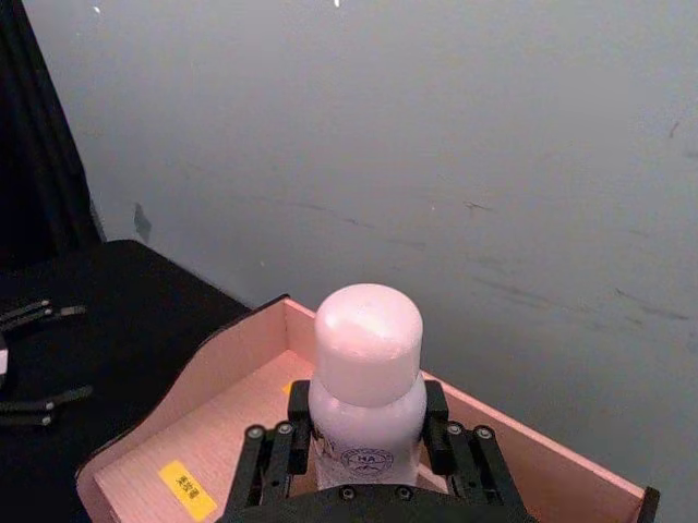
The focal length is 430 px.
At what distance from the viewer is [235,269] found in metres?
0.597

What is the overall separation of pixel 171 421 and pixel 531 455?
0.805 ft

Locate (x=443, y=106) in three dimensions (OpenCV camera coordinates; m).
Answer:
(0.069, -0.110, 0.303)

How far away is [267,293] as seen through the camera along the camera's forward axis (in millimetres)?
563

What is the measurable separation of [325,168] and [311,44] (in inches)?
4.18

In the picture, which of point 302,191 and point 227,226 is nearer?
point 302,191

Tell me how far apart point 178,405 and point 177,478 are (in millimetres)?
54

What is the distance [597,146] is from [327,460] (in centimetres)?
22.9

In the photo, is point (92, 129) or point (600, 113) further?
point (92, 129)

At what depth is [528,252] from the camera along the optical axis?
30.3 centimetres

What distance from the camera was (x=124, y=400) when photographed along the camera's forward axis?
0.450m

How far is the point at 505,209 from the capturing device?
302 millimetres

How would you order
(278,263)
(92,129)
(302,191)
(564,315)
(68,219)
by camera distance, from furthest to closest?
(68,219)
(92,129)
(278,263)
(302,191)
(564,315)

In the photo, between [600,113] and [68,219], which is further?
[68,219]

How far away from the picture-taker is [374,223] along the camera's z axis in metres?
0.391

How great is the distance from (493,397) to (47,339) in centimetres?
53.5

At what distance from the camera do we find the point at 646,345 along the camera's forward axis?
274 mm

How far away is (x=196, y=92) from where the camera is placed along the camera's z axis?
1.622 ft

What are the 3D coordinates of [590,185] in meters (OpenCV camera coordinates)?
(0.149, -0.046, 0.260)

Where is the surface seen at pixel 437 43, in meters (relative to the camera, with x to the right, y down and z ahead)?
(0.062, -0.148, 0.288)

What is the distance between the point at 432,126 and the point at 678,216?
0.162m

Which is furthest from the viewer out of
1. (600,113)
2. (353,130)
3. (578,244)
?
(353,130)

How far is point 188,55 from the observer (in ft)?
1.567
